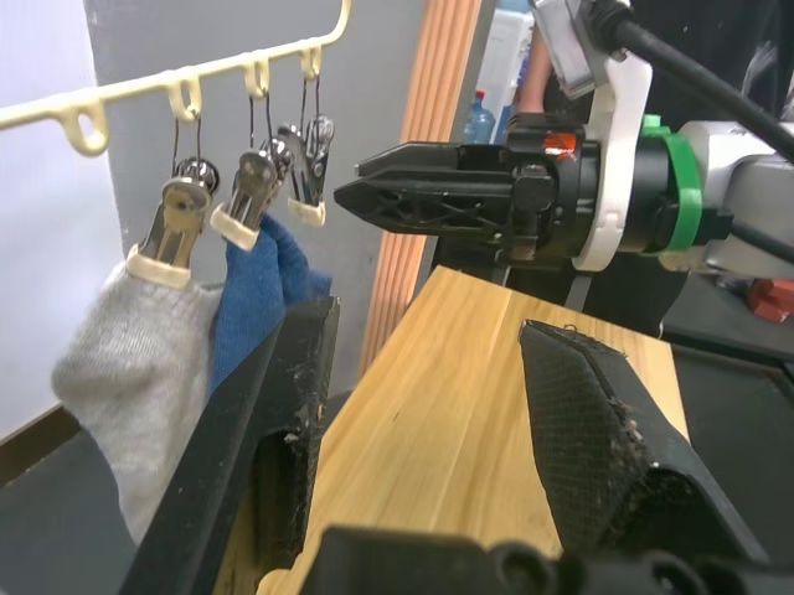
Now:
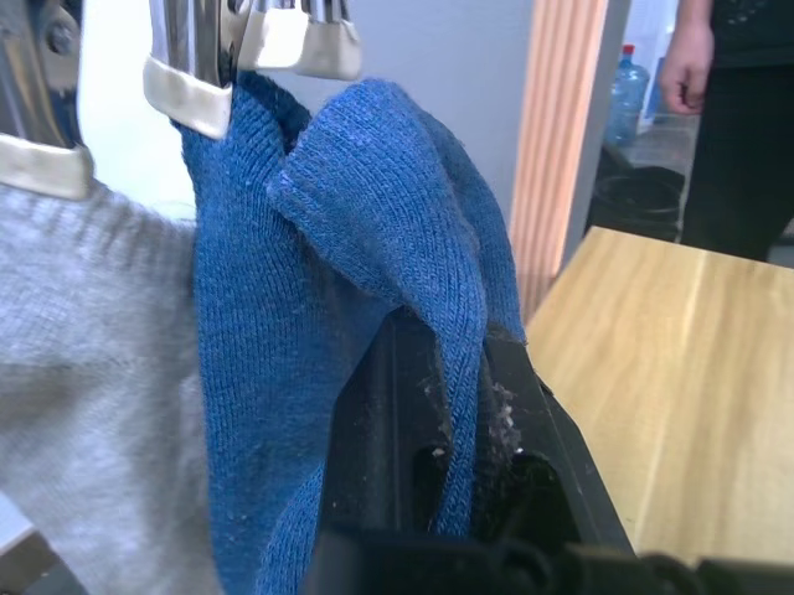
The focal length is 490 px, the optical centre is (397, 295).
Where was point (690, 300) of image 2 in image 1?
[496, 327]
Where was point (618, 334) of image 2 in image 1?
[448, 349]
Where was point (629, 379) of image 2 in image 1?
[453, 381]
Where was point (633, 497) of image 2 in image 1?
[449, 454]
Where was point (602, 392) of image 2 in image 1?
[435, 389]
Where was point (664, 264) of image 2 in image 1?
[483, 300]
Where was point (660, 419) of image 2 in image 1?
[469, 406]
